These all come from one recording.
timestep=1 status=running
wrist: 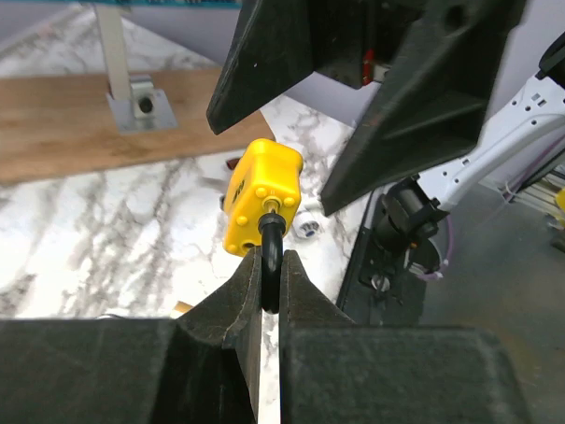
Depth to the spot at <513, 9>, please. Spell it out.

Twelve centimetres

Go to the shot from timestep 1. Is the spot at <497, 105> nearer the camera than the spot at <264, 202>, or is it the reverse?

The spot at <264, 202>

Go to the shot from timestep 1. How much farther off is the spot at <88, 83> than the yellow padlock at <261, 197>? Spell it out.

Fifty centimetres

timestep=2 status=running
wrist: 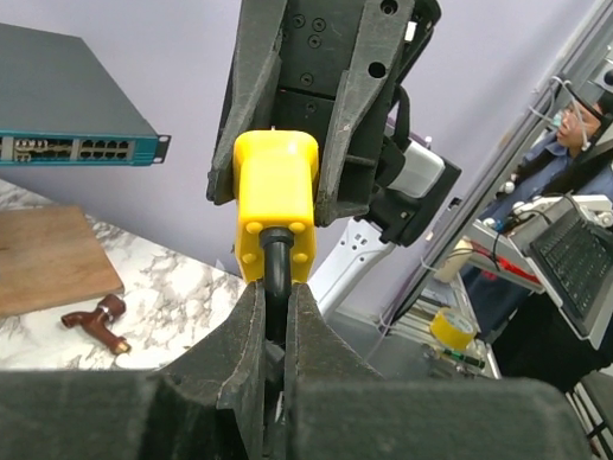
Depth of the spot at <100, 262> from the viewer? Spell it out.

Seventy-nine centimetres

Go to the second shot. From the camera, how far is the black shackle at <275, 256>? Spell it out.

Fourteen centimetres

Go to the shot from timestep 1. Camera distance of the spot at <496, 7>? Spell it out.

Twelve centimetres

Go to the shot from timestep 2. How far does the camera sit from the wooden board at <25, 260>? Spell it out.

Seventy-two centimetres

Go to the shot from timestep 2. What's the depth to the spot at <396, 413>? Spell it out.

Three centimetres

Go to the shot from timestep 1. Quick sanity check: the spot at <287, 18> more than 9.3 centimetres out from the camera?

Yes

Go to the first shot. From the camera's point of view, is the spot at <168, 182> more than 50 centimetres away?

Yes

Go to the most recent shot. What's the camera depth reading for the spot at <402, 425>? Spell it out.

Three centimetres

